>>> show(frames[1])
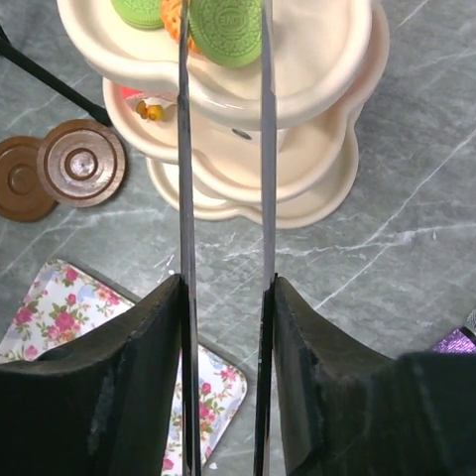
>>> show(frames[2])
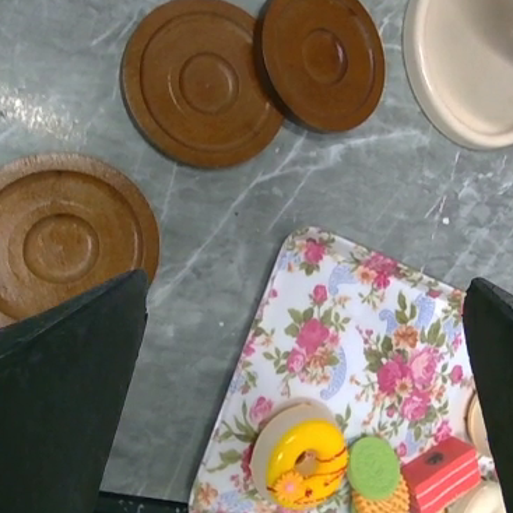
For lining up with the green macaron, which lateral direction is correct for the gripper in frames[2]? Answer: Right.
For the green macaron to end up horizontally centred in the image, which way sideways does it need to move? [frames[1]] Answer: Right.
